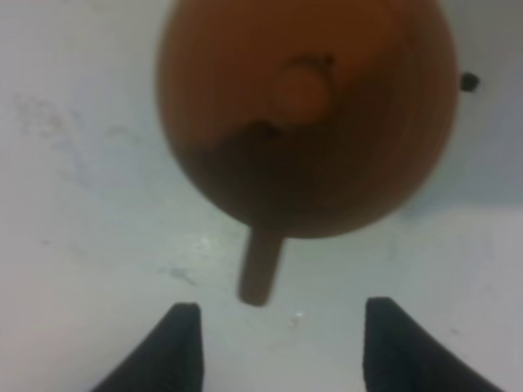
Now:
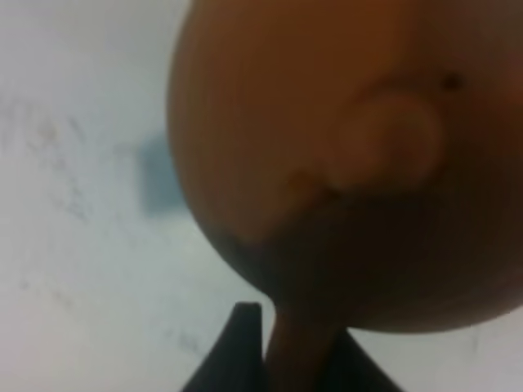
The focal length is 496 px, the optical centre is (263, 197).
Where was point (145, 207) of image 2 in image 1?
[135, 162]
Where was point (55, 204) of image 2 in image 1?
[65, 167]
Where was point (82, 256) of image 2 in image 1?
[89, 206]
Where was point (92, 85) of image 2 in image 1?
[85, 70]
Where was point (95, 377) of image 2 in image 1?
[108, 306]
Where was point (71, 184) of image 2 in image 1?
[75, 149]
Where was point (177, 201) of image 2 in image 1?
[159, 154]
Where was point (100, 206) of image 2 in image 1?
[100, 164]
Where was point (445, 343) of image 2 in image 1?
[376, 243]
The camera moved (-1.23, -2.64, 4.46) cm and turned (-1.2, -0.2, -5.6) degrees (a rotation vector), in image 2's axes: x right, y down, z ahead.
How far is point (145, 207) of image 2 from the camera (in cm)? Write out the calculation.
In image 1: (135, 162)
Lens distortion: small
Corrected for the turn = (135, 162) rotated by (1.2, 0.2, 5.6) degrees = (141, 139)
Parallax in y = 139 - 207 = -68 px
Pixels from centre = 139 - 197 = -58 px
Depth = (focal length · move down - pixels from centre · move ahead) / parallax = (496 · (-2.64) - (-58) · 4.46) / (-68) = (-1309.44 - (-258.68)) / (-68) = -1050.76 / (-68) = 15.5 cm
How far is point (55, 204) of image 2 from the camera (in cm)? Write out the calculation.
In image 1: (65, 167)
Lens distortion: small
Corrected for the turn = (65, 167) rotated by (1.2, 0.2, 5.6) degrees = (71, 138)
Parallax in y = 138 - 204 = -66 px
Pixels from centre = 138 - 197 = -59 px
Depth = (focal length · move down - pixels from centre · move ahead) / parallax = (496 · (-2.64) - (-59) · 4.46) / (-66) = (-1309.44 - (-263.14)) / (-66) = -1046.3 / (-66) = 15.9 cm
